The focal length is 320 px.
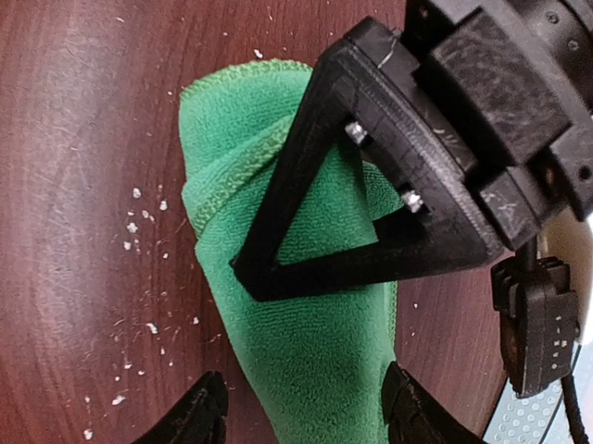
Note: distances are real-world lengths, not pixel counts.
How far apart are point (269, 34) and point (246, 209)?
103mm

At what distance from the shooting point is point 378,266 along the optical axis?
8.2 cm

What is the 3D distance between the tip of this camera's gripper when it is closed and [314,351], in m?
0.013

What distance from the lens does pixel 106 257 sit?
118mm

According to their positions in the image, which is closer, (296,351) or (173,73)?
(296,351)

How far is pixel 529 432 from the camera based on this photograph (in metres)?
0.229

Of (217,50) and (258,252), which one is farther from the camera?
(217,50)

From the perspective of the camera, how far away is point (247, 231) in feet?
0.315

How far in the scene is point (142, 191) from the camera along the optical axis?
0.404 ft

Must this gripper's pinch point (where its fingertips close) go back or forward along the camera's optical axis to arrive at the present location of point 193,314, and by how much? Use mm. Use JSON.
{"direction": "forward", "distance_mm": 44}

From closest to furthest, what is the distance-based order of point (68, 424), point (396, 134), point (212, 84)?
point (396, 134) → point (212, 84) → point (68, 424)

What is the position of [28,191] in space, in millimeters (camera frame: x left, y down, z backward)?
(118, -12, -100)

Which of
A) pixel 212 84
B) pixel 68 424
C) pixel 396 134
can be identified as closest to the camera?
pixel 396 134

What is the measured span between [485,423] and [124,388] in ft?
1.279

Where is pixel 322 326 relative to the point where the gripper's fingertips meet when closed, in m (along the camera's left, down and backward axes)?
(-0.005, -0.020, -0.006)

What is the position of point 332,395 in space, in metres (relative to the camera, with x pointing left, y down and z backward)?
(-0.011, 0.062, -0.098)

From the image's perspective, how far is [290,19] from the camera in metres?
0.145

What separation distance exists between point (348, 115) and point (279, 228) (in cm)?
3.7

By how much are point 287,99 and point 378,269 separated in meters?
0.057

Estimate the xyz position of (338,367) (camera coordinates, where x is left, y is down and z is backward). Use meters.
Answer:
(-0.013, 0.050, -0.099)

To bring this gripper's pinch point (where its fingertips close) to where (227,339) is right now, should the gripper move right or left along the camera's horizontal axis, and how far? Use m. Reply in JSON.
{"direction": "left", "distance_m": 0.038}

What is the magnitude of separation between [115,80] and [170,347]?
0.125 meters

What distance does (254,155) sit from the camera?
9.0 centimetres

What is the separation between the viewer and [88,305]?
115mm

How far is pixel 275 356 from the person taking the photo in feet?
0.331

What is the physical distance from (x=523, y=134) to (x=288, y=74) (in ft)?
0.231

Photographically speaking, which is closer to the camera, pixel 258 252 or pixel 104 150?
pixel 258 252
